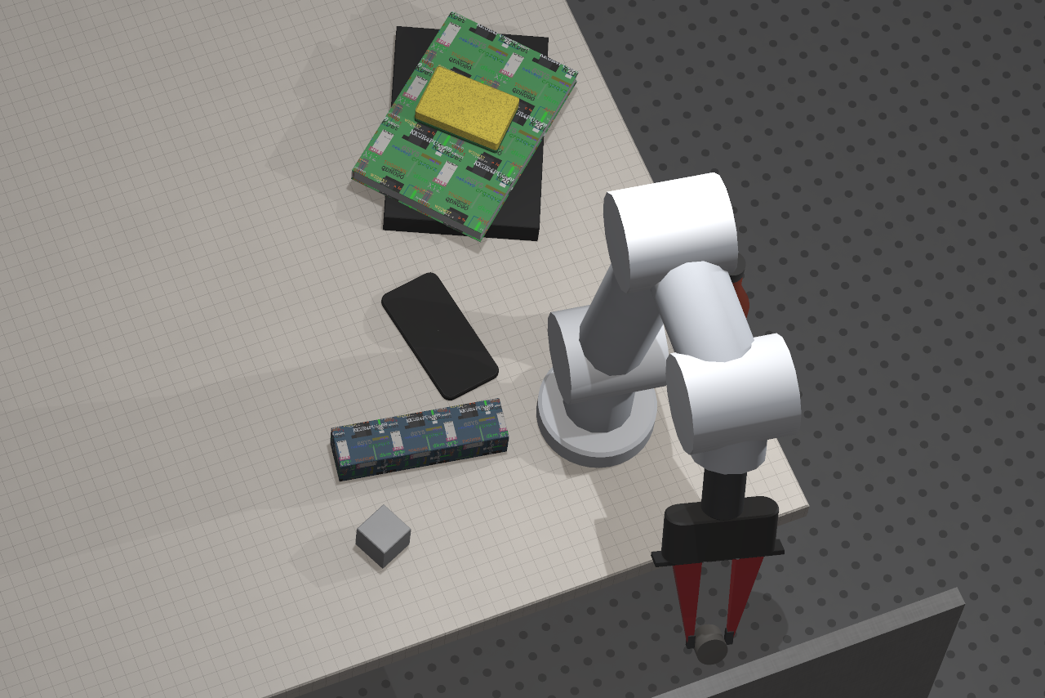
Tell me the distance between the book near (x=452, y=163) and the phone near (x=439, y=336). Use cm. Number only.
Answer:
20
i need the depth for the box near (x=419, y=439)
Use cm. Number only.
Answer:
476
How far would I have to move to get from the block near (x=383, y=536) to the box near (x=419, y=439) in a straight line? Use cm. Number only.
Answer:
13
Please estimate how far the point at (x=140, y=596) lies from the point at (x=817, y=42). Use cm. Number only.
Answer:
162
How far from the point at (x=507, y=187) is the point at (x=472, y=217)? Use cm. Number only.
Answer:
6
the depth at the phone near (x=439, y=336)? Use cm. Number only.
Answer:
485
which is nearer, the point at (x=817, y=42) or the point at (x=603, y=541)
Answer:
point at (x=603, y=541)
